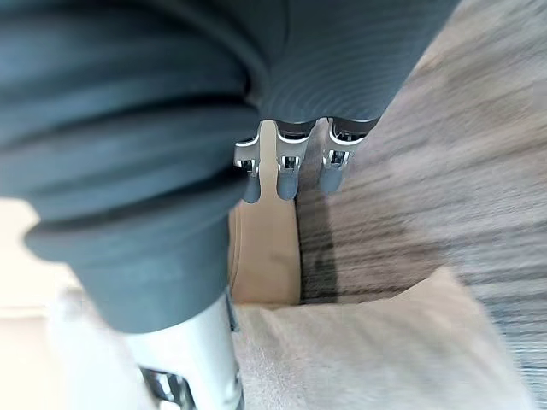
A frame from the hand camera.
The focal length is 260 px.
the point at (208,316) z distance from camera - 0.07 meters.
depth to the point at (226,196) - 0.06 meters.
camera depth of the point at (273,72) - 0.07 meters.
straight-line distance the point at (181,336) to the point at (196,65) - 0.06 meters.
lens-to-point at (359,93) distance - 0.08 meters.
